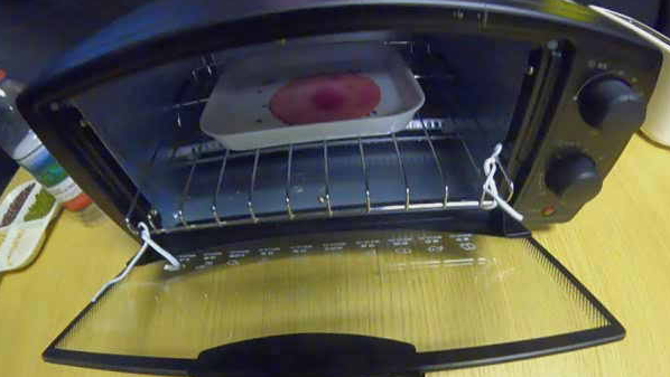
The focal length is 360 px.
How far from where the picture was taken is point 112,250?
0.904 ft

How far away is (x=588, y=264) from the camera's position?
22.2 cm

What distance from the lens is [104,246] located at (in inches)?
10.98

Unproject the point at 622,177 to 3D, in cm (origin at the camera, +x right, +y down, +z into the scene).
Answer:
(30.2, -3.6, 29.2)

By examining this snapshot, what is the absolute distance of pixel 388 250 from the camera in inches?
9.47

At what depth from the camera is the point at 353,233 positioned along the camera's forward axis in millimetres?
247

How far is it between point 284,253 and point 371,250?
6.0 centimetres

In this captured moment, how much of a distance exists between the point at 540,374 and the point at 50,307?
396 mm

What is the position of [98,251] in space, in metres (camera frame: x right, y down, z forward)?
(-0.218, 0.054, 0.276)

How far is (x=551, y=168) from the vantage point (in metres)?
0.190

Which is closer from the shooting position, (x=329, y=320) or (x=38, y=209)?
(x=329, y=320)

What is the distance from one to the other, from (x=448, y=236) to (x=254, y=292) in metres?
0.141

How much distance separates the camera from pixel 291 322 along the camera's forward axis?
8.19 inches

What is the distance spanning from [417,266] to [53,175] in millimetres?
309

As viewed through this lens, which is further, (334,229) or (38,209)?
(38,209)

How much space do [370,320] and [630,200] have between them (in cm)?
29.3

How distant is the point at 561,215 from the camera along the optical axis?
225mm

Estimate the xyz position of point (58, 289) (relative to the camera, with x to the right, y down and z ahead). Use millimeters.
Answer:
(-255, 89, 247)

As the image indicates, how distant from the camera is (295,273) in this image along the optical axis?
0.758 ft

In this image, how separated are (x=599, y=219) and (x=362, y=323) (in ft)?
0.764
